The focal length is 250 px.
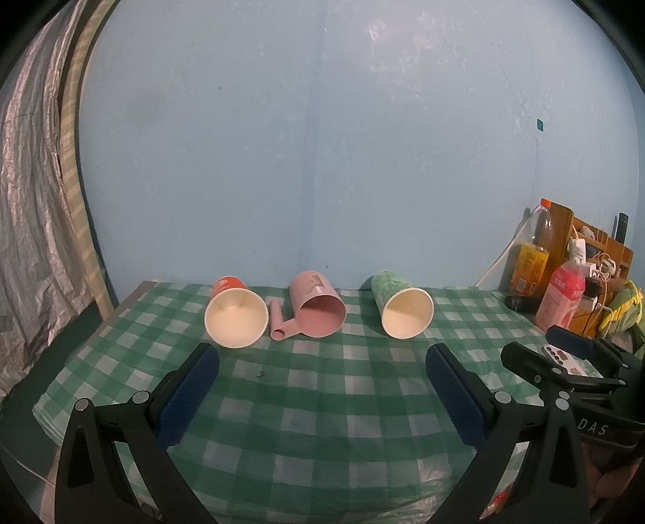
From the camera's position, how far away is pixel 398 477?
0.17m

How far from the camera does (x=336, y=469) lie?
17.8 centimetres

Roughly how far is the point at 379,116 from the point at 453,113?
0.538 feet

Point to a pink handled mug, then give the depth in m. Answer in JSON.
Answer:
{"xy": [319, 310], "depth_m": 0.394}

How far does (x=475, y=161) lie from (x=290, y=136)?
383 mm

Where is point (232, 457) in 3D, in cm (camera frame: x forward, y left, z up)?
(17.7, 8.5, -17.9)

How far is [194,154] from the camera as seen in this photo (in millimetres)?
379

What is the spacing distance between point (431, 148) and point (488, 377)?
0.41m

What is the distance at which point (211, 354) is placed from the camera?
96 mm

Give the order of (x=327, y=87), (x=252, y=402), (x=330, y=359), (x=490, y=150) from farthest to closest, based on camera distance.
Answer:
1. (x=490, y=150)
2. (x=327, y=87)
3. (x=330, y=359)
4. (x=252, y=402)

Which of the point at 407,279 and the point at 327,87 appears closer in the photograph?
the point at 327,87

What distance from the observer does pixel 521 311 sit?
1.432ft

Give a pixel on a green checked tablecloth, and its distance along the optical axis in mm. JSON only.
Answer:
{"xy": [323, 403], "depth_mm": 255}

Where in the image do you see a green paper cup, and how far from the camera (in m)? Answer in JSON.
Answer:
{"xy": [403, 310], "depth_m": 0.404}

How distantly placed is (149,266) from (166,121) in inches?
12.37

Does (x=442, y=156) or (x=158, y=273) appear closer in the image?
(x=442, y=156)

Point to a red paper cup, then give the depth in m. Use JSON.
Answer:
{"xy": [236, 318], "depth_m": 0.348}

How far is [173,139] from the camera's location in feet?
1.18

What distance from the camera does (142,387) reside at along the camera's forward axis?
22.5cm

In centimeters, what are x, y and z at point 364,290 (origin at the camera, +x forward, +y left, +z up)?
(51.4, -9.1, -3.9)

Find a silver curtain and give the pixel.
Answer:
(28,201)

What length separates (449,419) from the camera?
22.6 centimetres
